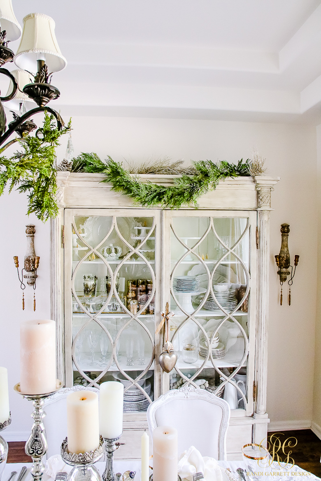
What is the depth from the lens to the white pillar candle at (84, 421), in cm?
60.7
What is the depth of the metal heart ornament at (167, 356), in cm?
188.5
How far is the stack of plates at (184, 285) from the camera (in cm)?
195.2
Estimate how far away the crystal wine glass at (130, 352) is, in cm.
194.7
